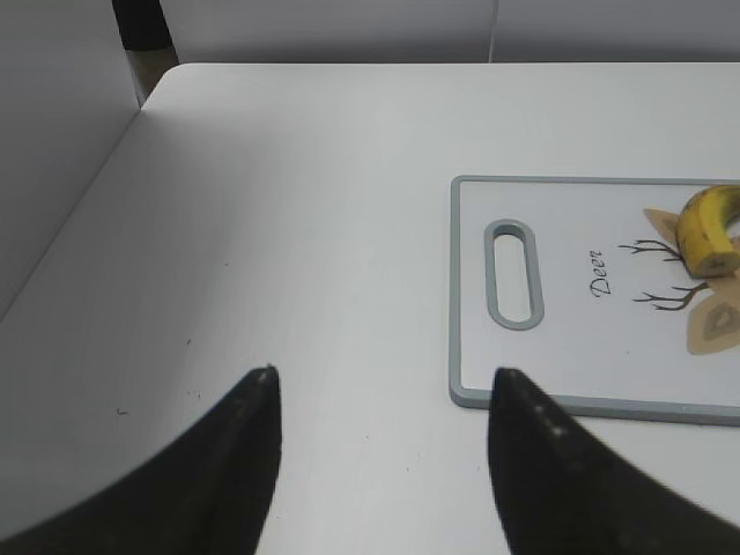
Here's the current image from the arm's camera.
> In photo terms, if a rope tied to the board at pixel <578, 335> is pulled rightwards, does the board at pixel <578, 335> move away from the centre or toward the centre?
Away from the centre
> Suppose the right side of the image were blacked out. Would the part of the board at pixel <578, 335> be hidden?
Yes
